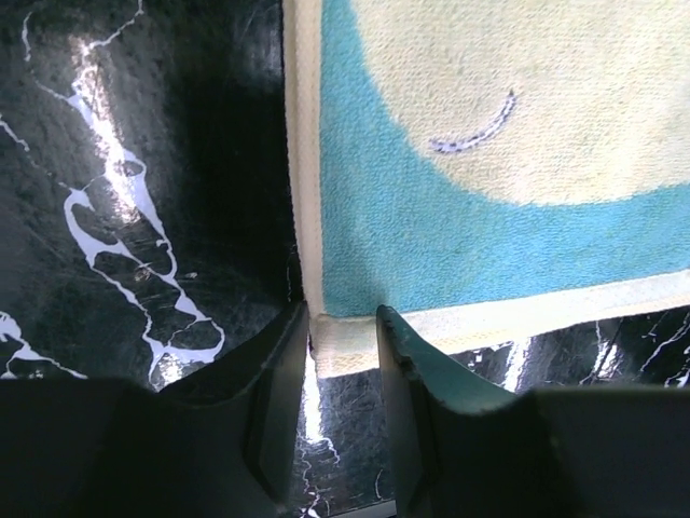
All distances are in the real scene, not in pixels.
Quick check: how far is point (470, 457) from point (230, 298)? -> approx. 11.0 cm
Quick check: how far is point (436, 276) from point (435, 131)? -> approx. 5.3 cm
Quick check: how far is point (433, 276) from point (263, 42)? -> approx. 9.3 cm
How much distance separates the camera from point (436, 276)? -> approx. 15.3 cm
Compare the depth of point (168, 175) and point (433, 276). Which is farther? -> point (433, 276)
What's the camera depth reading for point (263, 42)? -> approx. 10.6 cm
